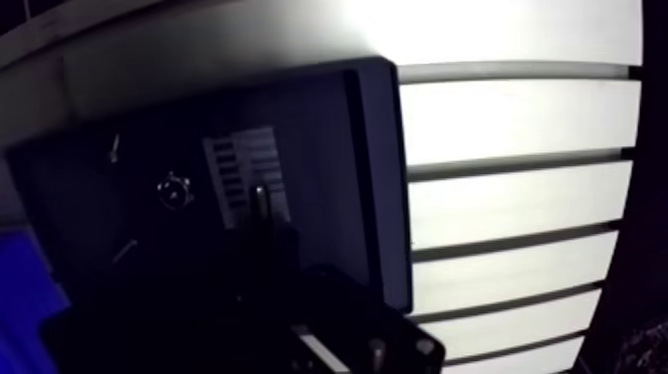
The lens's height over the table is 17.7 centimeters.
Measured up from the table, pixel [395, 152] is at 2.8 centimeters.
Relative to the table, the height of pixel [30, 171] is 1.7 centimeters.
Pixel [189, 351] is 11.3 centimeters above the table.
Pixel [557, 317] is 0.0 centimeters above the table.
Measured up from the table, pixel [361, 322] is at 9.3 centimeters.
